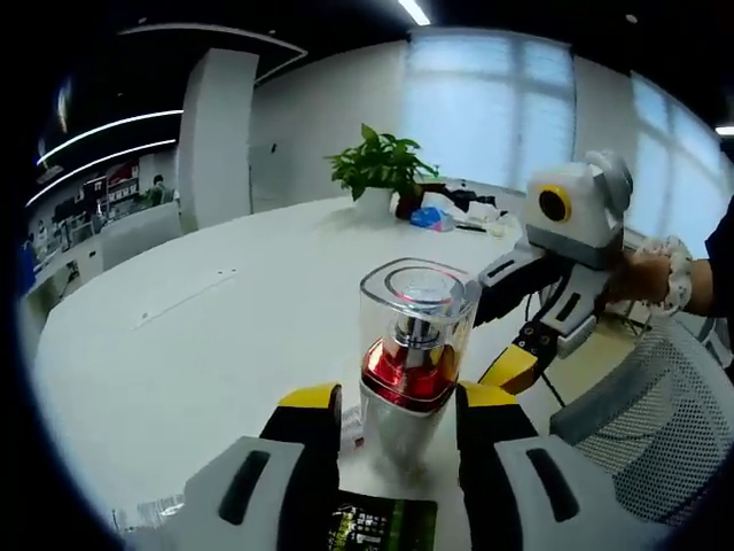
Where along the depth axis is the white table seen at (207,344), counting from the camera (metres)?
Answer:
0.25 m
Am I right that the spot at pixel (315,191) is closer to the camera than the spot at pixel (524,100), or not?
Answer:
Nope
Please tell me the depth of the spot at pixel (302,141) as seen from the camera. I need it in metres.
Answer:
2.27 m
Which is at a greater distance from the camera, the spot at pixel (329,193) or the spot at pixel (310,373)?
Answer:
The spot at pixel (329,193)
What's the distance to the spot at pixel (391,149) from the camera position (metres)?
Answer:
0.81 m
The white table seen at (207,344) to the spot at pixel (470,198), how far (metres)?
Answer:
1.31 m
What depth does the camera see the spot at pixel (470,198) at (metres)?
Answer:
1.23 m
